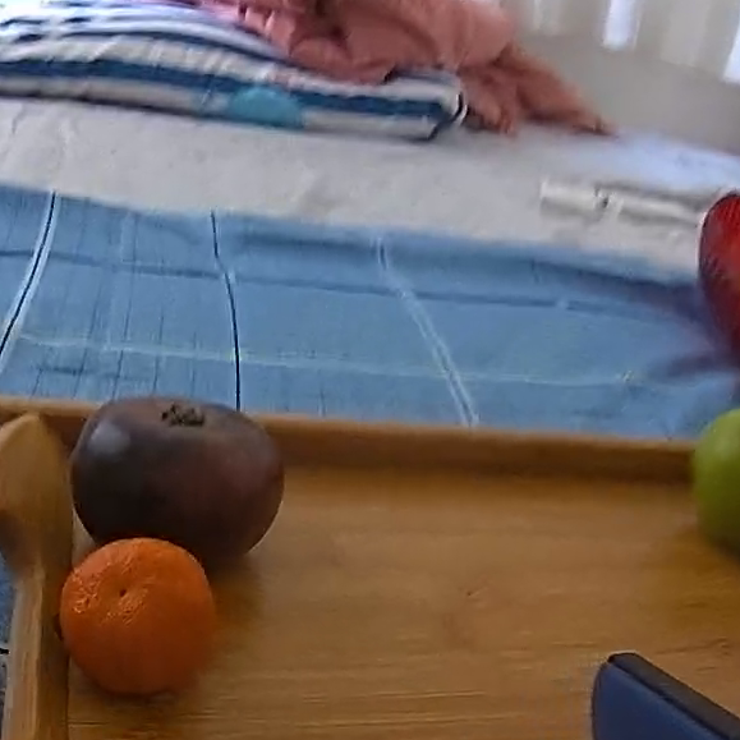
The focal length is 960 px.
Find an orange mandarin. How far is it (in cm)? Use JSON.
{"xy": [139, 615], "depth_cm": 22.5}
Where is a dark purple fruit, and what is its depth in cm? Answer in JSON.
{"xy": [178, 479], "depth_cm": 26.4}
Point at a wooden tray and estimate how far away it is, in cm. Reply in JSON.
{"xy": [435, 711], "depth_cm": 25.0}
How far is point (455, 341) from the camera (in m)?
0.509
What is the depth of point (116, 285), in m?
0.496
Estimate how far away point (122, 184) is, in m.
0.734
